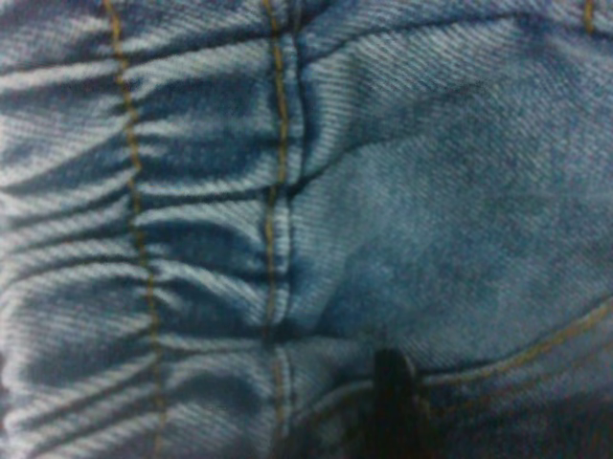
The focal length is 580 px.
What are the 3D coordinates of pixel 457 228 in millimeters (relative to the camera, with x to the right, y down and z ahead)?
(36, -2, 136)

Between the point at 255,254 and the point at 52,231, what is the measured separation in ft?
0.15

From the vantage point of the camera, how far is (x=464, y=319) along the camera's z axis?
0.14 metres

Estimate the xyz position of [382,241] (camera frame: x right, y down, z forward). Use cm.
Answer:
(1.9, 0.2, 13.6)

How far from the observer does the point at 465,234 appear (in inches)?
5.35

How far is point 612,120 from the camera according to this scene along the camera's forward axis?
5.02 inches

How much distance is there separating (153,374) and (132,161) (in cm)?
4.9

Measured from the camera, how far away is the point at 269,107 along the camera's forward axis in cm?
12.9

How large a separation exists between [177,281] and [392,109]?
6.2 centimetres

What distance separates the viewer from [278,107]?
0.13 meters

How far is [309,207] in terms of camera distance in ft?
0.43

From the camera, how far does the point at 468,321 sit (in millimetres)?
137

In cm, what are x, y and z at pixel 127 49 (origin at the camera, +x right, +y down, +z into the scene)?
(-3.7, -4.0, 12.7)

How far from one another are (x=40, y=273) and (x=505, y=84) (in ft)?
0.36

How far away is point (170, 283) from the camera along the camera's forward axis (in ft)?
0.43

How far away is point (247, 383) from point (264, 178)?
48 millimetres

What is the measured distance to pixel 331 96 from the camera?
0.13 meters
